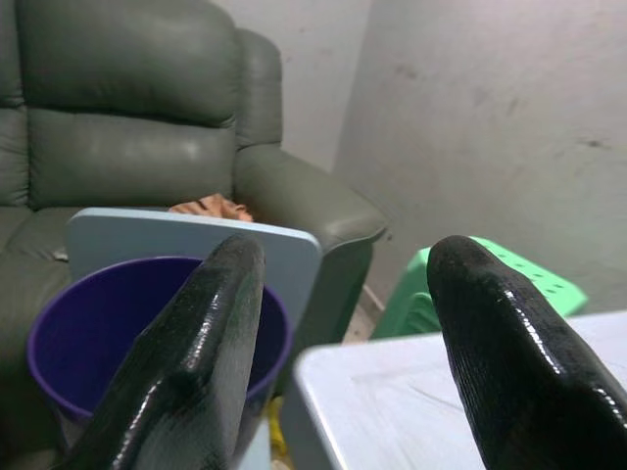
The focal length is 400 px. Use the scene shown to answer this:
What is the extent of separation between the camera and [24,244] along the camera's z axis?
817mm

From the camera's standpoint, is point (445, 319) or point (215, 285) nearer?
point (215, 285)

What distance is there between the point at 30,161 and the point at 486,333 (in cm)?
116.3

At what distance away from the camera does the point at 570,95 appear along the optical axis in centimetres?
83.0

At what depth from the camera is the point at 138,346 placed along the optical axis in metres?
0.06

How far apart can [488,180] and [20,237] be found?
42.40 inches

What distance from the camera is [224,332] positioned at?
0.06m

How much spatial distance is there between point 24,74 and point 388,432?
1.14 metres

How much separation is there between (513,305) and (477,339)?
0.036ft

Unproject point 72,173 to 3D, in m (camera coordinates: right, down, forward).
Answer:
(-0.586, -0.145, 0.973)

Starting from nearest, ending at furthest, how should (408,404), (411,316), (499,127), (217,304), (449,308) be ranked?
1. (217,304)
2. (449,308)
3. (408,404)
4. (411,316)
5. (499,127)

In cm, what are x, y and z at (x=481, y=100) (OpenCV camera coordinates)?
(43.7, -33.9, 100.8)

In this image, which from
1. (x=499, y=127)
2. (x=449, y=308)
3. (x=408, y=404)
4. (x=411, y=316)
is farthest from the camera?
(x=499, y=127)

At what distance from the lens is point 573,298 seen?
0.75 m

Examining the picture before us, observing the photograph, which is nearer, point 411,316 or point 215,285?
point 215,285

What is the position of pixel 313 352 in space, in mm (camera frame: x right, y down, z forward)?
(2, 70, 233)

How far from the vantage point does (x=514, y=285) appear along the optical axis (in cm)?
7.1

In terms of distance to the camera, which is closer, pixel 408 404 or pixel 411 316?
pixel 408 404

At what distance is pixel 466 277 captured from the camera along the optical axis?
0.08 metres

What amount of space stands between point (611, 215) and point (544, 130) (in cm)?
22.7

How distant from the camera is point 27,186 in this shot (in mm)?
966

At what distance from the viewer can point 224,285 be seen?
0.07m

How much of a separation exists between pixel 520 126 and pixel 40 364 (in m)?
1.00
